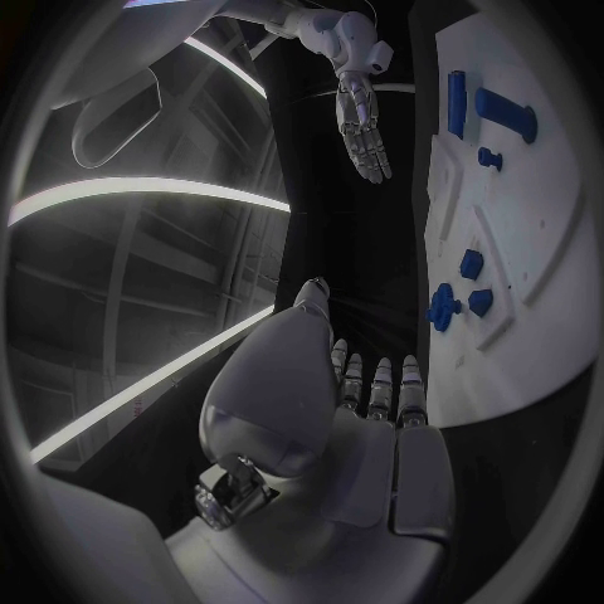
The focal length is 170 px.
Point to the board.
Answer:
(503, 214)

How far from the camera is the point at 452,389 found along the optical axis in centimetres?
12.7

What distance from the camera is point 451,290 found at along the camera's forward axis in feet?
0.53
